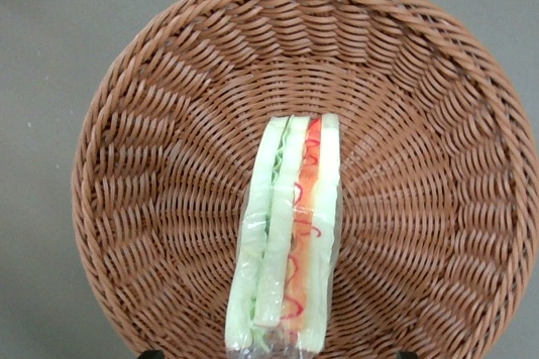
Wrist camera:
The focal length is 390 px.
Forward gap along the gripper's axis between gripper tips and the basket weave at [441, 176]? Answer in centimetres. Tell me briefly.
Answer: 12.0 cm or so.
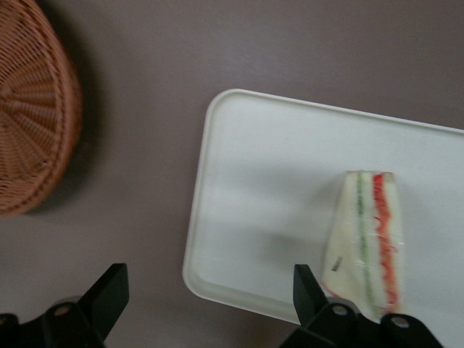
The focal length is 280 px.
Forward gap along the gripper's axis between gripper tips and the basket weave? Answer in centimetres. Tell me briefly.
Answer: 19.9 cm or so.
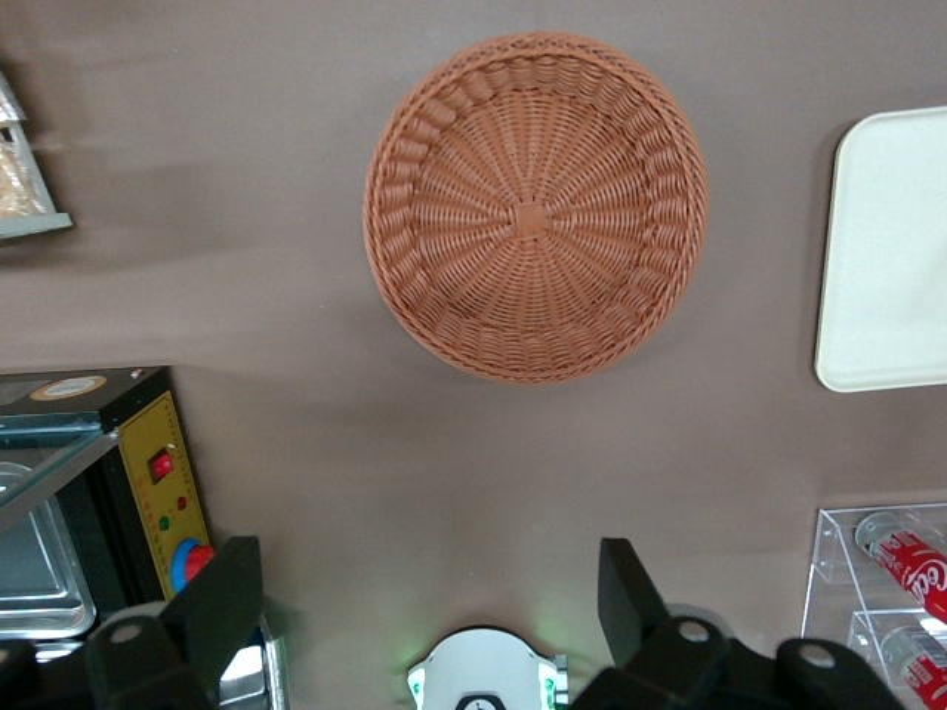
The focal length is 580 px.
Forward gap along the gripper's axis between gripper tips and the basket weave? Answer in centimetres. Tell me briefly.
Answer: 38.8 cm or so.
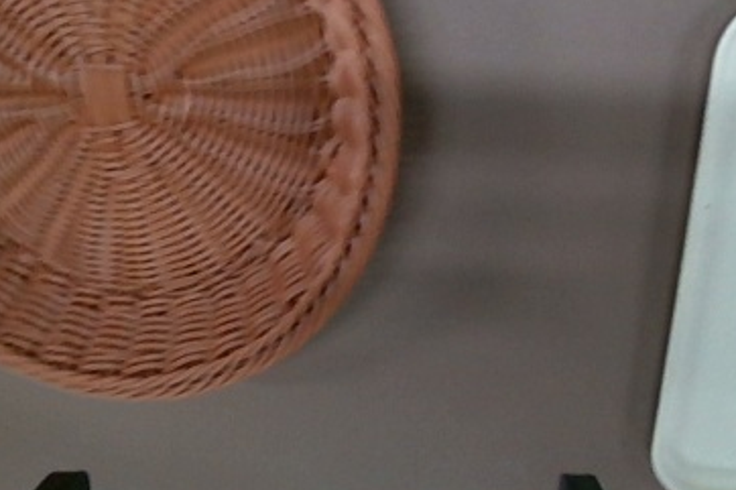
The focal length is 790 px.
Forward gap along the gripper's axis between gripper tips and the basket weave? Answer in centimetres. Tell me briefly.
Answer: 23.8 cm or so.
